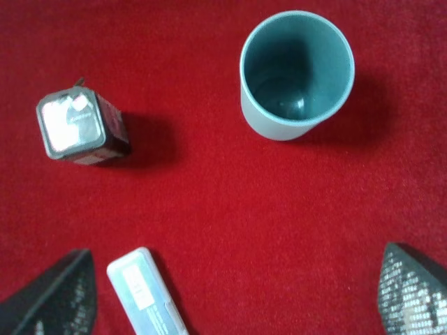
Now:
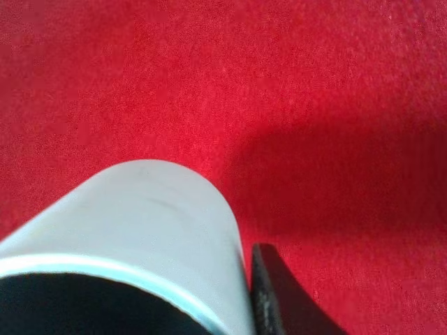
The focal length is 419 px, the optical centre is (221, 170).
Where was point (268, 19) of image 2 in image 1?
[351, 19]
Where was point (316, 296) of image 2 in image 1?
on the gripper
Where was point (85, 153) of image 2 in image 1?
[213, 59]
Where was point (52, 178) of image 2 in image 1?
[185, 68]
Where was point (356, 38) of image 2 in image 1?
[396, 45]
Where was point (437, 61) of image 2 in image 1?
[434, 71]
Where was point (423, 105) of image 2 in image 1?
[422, 92]
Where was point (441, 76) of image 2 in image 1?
[435, 80]
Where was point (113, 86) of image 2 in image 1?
[246, 26]
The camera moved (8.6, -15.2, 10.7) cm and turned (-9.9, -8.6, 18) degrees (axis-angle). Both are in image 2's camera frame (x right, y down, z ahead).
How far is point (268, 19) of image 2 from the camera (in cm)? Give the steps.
In image 1: (351, 19)
Lens distortion: small
Without the rotation = (351, 19) rotated by (9.9, 8.6, -18) degrees = (364, -129)
Disparity in y = -129 - 19 = -148 px
Pixels from centre = -129 - 170 = -299 px
Depth = (focal length * move down - pixels from centre * move ahead) / disparity = (419 * (-15.2) - (-299) * 10.7) / (-148) = (-6368.8 - (-3199.3)) / (-148) = -3169.5 / (-148) = 21.4 cm
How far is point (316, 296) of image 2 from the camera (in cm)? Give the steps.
In image 1: it moves with the camera, so can't triangulate
Depth by eye: about 10.2 cm
